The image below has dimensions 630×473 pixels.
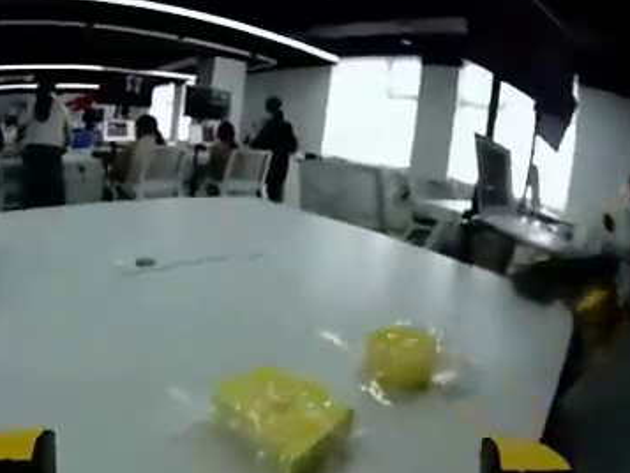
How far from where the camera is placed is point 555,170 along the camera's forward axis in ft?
8.479

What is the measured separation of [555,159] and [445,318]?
9.341 ft

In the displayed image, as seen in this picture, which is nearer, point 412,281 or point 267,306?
point 267,306

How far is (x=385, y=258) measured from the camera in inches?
28.49

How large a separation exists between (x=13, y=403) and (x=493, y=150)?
1.128 metres

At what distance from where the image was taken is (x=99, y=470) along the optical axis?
17.7cm

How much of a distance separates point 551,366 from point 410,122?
343.0 cm

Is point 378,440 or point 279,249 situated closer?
point 378,440

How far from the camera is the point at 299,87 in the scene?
444.9 centimetres

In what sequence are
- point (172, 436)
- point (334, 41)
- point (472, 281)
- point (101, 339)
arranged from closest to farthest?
point (172, 436), point (101, 339), point (472, 281), point (334, 41)

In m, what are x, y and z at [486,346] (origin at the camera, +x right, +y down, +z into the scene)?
(0.229, 0.140, 0.441)

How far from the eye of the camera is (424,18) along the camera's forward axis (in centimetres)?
287.4

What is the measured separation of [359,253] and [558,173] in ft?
8.958

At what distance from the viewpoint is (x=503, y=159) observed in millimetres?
995

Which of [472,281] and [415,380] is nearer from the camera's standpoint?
[415,380]

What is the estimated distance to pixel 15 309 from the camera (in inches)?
12.24

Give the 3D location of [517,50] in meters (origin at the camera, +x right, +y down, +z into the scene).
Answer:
(0.546, -0.487, 0.787)

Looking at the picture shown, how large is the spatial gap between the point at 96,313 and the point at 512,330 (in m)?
0.563

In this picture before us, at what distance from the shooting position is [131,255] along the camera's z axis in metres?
0.520

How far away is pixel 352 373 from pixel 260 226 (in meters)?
0.485

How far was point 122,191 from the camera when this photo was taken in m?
2.562

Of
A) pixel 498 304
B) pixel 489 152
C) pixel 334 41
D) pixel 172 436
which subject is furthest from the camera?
pixel 334 41

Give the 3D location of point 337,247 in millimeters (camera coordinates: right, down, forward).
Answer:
(45, 22, 727)
